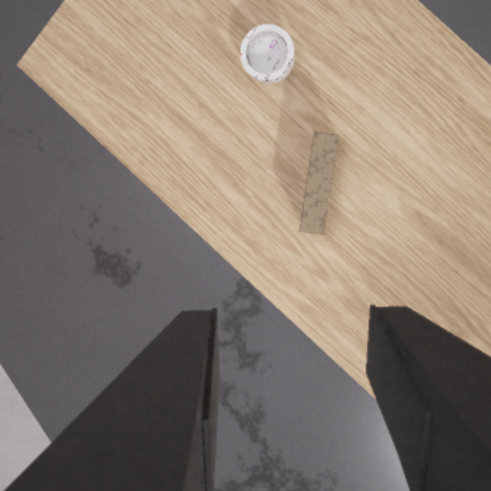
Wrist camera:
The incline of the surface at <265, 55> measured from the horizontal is 0 degrees.
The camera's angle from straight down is 12 degrees.
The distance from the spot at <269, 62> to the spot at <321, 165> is 103mm.
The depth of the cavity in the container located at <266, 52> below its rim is 18mm.
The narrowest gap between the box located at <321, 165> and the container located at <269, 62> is 52mm.
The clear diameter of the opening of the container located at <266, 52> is 33mm.
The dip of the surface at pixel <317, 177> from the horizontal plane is 0 degrees.
